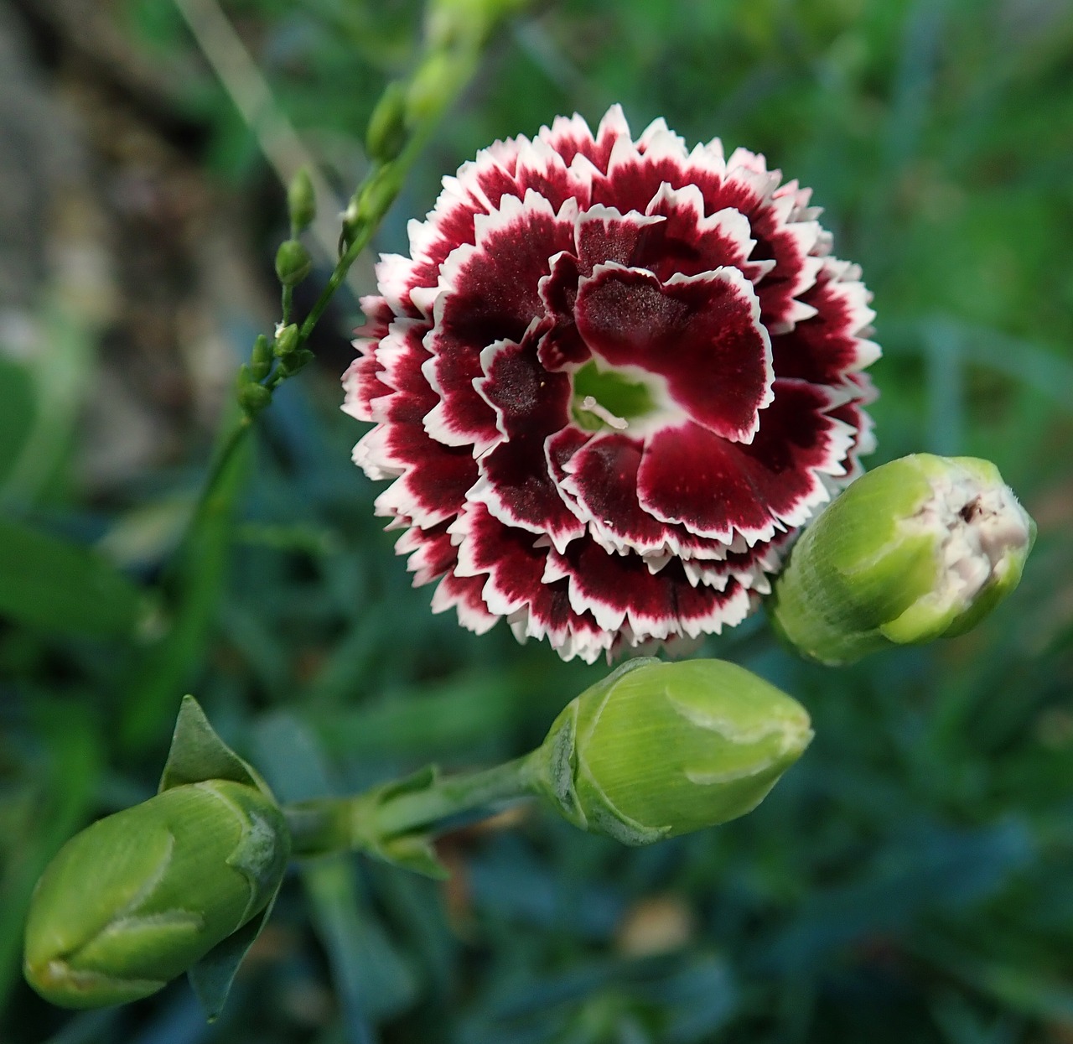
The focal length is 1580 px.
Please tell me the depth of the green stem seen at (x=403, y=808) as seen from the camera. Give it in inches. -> About 5.0 in
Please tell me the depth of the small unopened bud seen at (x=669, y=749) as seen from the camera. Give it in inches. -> About 4.1 in
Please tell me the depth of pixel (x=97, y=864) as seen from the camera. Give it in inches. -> About 4.2 in
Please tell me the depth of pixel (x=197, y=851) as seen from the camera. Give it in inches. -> About 4.2 in
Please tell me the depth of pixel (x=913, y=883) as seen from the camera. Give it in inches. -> About 6.3 in
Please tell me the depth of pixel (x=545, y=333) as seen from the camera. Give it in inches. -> About 4.6 in
